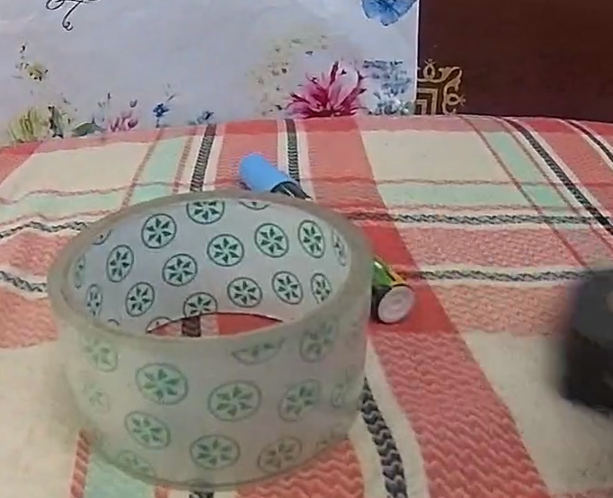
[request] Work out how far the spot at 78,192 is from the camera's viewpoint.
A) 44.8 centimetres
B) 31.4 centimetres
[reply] B
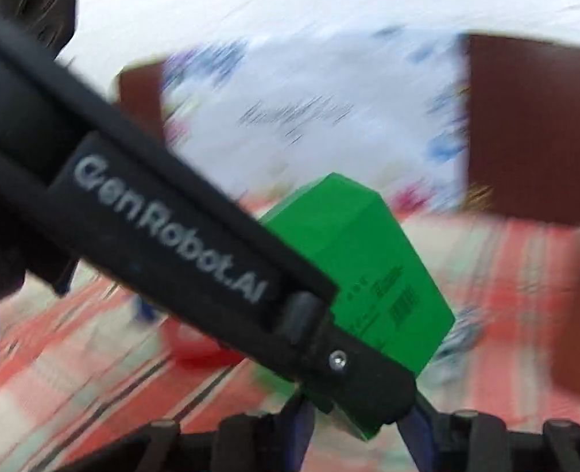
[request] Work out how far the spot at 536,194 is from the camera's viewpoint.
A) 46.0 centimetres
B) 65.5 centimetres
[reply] A
